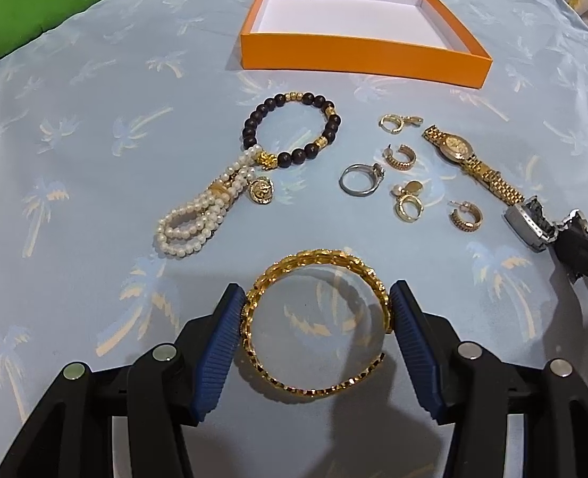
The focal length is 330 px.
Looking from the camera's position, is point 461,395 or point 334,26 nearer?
point 461,395

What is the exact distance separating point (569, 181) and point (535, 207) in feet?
0.23

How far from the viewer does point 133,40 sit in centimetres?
27.1

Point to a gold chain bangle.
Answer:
[315,330]

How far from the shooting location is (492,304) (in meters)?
0.13

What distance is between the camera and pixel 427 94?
21.8 cm

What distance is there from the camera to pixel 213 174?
0.17 meters

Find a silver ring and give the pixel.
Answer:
(359,179)

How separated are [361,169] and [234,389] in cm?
12.8

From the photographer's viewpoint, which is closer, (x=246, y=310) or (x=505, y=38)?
(x=246, y=310)

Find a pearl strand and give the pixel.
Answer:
(202,208)

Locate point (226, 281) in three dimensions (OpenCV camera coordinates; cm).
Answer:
(-3.0, 1.9, 14.1)

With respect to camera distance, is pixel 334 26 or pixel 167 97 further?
pixel 334 26

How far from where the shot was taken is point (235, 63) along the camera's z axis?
9.22 inches

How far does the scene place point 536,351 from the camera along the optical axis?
119mm

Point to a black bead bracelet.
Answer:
(293, 132)

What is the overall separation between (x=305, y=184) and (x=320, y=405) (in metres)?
0.11

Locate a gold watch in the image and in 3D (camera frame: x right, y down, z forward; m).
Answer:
(468, 163), at (0.106, -0.044, 0.174)

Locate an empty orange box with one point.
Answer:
(362,51)

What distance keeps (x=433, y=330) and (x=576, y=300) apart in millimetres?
123

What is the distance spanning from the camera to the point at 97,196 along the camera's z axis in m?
0.16

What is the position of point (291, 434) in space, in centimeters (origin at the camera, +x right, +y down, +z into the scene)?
(-0.2, 7.4, 10.8)

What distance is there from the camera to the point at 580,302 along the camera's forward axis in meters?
0.13
